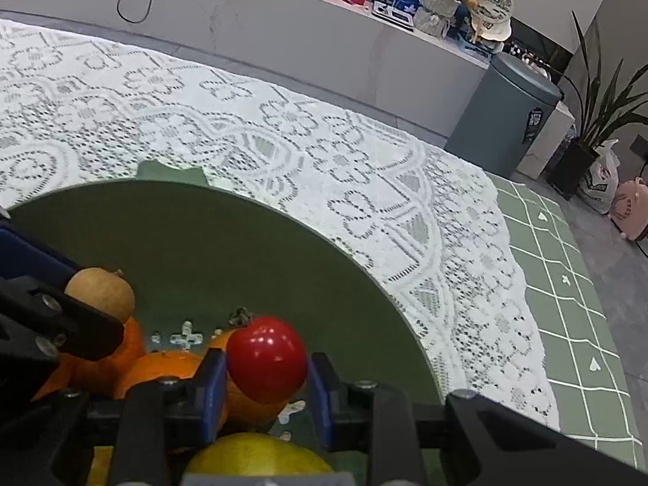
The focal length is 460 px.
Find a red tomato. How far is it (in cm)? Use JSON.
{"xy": [266, 351], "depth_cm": 14.6}
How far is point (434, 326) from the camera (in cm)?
28.6
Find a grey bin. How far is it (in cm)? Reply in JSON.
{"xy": [512, 103], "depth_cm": 112.5}
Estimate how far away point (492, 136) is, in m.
1.224
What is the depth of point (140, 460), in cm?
6.5
